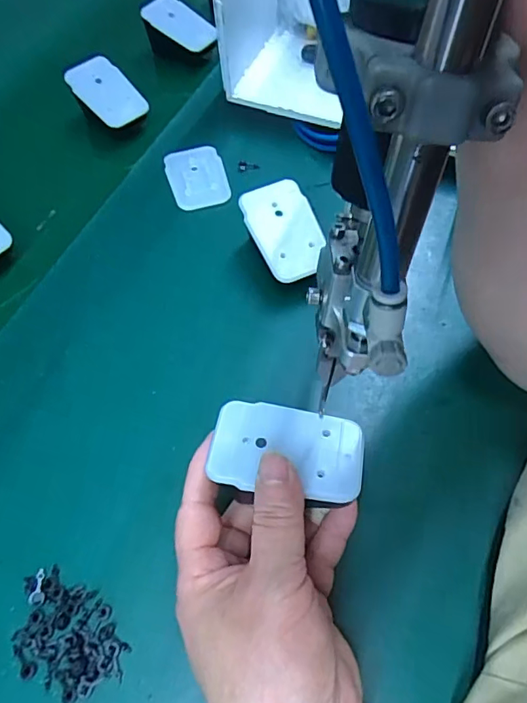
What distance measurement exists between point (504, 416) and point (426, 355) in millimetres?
71

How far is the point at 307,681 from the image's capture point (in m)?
0.17

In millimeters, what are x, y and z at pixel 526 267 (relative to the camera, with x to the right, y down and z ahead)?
(105, -33, 204)

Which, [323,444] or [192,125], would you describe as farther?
[192,125]

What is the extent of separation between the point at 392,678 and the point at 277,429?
0.423 ft

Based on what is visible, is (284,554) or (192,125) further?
(192,125)

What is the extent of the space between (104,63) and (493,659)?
51.2 cm

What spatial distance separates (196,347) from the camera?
0.34 m

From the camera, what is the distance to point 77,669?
0.791 feet

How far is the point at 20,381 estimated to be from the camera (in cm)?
32.7

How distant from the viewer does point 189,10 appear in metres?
0.51

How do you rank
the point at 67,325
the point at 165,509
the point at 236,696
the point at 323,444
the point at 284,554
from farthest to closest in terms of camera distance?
1. the point at 67,325
2. the point at 165,509
3. the point at 323,444
4. the point at 284,554
5. the point at 236,696

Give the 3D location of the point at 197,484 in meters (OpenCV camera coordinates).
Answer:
(-0.031, 0.062, 0.238)

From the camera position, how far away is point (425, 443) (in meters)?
0.30

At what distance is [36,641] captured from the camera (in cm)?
24.9

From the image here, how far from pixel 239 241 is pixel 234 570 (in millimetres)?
232

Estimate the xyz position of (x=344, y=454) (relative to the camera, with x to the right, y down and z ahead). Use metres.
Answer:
(0.037, 0.047, 0.236)

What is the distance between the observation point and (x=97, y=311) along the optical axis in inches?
14.17

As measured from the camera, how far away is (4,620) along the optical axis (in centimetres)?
25.6

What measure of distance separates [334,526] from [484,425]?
11.7 centimetres

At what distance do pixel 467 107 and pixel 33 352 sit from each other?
0.31 m

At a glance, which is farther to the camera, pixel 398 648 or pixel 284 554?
pixel 398 648

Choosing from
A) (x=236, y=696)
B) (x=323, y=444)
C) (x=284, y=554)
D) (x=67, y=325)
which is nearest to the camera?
(x=236, y=696)
